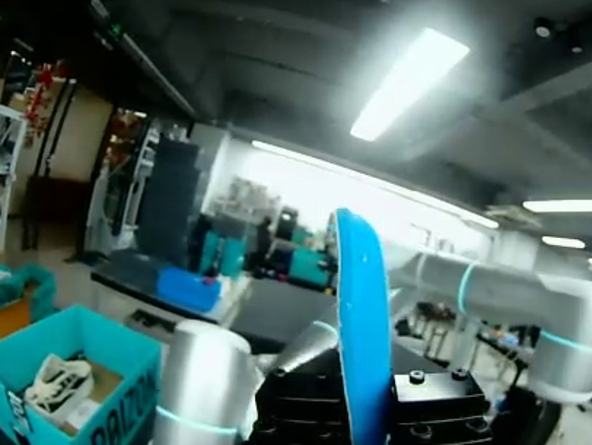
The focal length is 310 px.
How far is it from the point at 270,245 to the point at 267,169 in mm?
1356

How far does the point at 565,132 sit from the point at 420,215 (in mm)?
2762

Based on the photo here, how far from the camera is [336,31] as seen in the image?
2335mm

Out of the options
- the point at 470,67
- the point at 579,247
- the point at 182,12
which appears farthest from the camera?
the point at 579,247

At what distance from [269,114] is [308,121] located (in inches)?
25.94

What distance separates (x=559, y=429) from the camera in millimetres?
1521

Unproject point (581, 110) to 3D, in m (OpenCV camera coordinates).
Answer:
(2.516, -1.112, 1.776)

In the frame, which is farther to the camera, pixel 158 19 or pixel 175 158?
pixel 158 19

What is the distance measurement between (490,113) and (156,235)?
2.854 metres

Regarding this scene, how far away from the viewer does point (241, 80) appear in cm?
414.4

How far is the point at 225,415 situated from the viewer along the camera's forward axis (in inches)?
10.99

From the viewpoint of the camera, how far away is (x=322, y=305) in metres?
2.219

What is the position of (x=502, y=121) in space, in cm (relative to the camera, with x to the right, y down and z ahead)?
(198.8, -104.9, 244.9)

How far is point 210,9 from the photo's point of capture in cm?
249.4

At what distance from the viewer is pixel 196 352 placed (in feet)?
0.986

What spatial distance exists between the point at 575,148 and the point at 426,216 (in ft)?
8.997

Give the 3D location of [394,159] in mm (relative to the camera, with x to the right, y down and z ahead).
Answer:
(1477, -974, 4482)

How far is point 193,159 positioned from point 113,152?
103.85 inches

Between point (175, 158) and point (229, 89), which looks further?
point (229, 89)

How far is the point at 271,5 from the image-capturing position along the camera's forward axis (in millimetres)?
2376

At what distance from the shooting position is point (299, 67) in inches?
129.35

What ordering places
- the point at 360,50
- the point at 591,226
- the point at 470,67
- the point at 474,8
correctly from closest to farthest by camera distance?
the point at 474,8, the point at 470,67, the point at 360,50, the point at 591,226
